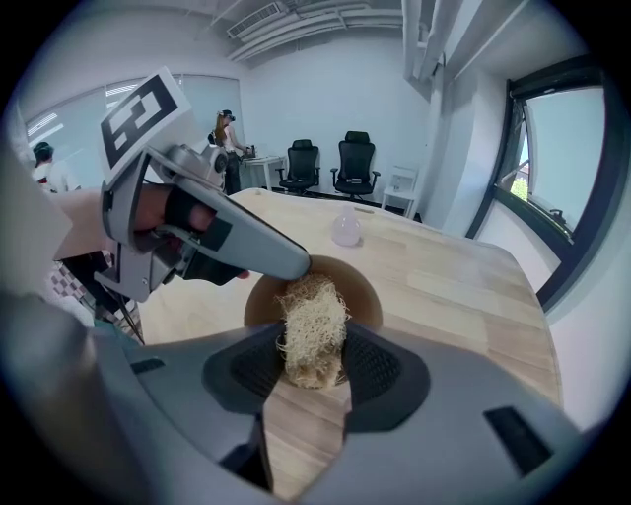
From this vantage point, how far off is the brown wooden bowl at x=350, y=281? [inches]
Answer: Looks like 4.9 in.
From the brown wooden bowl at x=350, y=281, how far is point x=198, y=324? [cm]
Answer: That's roughly 27.0 cm.
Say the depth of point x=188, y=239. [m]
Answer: Point x=188, y=239 sits about 0.074 m away.
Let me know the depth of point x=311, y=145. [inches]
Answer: That's 84.1 in.
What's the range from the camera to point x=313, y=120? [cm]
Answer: About 194.2 cm.
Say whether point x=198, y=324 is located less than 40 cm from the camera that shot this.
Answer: yes
